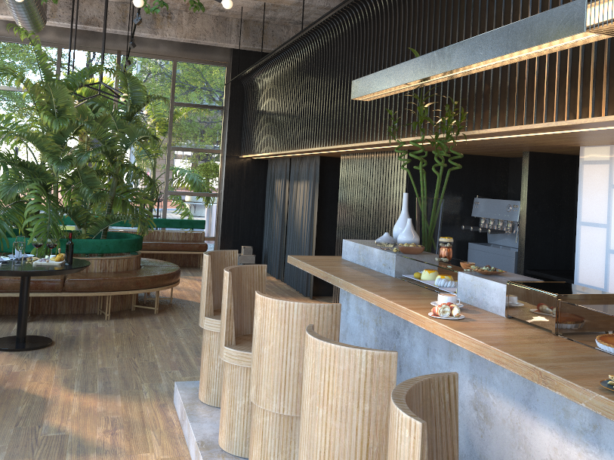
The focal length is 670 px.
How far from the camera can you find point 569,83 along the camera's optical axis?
3589mm

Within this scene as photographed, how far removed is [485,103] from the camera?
175 inches

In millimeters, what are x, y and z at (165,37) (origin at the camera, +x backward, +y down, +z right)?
(-11320, -3285, -2413)

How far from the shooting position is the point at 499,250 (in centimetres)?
636

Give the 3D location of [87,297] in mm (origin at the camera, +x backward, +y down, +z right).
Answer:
(-7953, 753, -2486)

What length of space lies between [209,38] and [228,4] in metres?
8.02

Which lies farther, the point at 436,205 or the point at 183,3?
the point at 183,3

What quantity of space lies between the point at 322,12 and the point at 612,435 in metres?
9.35

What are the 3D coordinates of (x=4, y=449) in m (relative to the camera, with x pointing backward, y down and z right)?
(-4.14, 1.25, -1.73)

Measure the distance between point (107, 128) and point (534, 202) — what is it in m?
5.56

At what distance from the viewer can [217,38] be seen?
11504mm

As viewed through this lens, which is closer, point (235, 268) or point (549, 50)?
point (549, 50)

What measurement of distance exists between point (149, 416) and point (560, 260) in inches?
148

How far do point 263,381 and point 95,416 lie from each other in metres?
2.14

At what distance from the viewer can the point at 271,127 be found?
1030cm

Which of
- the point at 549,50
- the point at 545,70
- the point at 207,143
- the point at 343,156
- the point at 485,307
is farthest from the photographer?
the point at 207,143

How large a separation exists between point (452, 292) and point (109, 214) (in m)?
5.98

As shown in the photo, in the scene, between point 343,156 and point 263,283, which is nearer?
point 263,283

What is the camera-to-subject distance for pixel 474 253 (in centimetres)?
679

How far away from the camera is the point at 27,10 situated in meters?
8.11

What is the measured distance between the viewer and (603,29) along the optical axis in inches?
101

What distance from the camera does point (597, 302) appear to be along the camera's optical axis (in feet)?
9.00

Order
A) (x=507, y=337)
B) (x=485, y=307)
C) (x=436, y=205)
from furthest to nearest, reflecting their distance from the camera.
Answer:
(x=436, y=205), (x=485, y=307), (x=507, y=337)
